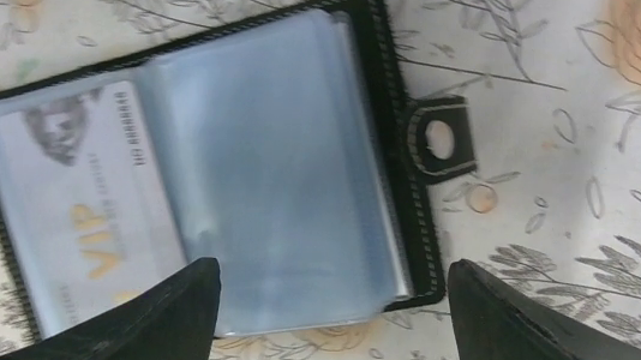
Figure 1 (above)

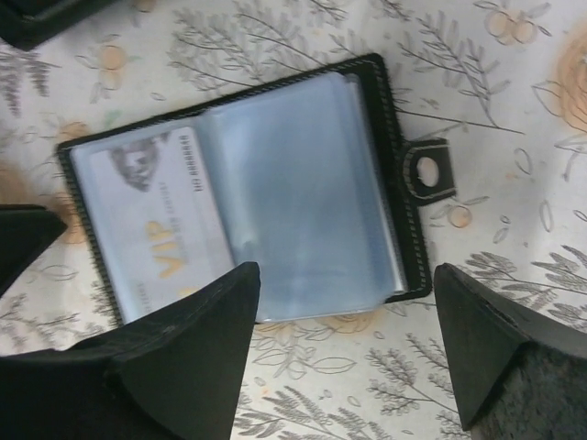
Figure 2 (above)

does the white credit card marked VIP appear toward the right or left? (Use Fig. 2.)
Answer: left
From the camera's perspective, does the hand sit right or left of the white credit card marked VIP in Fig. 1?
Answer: right
